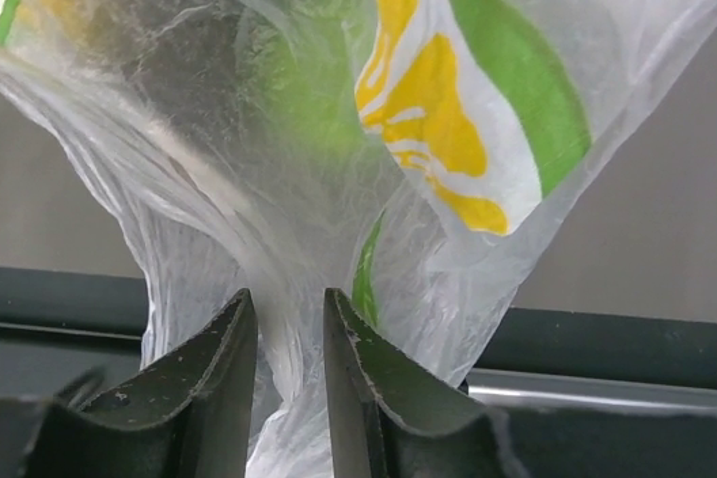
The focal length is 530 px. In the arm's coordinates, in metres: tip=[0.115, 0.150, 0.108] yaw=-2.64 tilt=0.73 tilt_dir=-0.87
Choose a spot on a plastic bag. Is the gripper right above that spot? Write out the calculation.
Plastic bag: at (277, 75)
Going straight down, the gripper lands at: (329, 236)
Gap right in the picture ≈ -0.017 m
Gap up in the picture ≈ 0.070 m
Picture right, in the arm's axes = (cos(yaw), sin(yaw)) = (cos(-2.64), sin(-2.64)) = (-0.877, -0.481)
Picture up, in the arm's axes = (-sin(yaw), cos(yaw)) = (0.481, -0.877)
Move = gap right × picture right + gap up × picture up = -0.017 × (-0.877, -0.481) + 0.070 × (0.481, -0.877) = (0.049, -0.053) m
Target = tip + move = (0.115, 0.150) + (0.049, -0.053) = (0.164, 0.097) m
Length of the move = √(0.049² + (-0.053)²) = 0.072 m
Lined up (within 0.02 m)? 0.072 ≥ 0.02, so no
